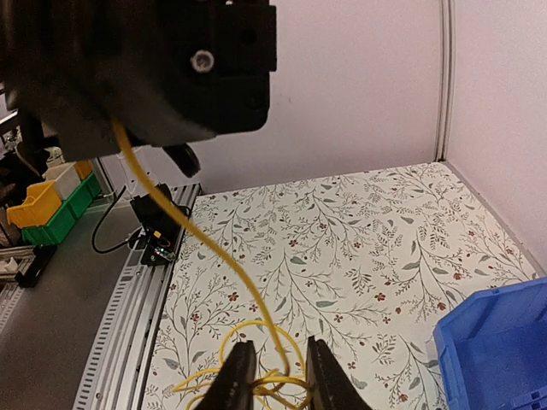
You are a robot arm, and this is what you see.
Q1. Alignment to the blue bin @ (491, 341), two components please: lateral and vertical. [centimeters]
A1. right: 31.9cm; down: 23.1cm

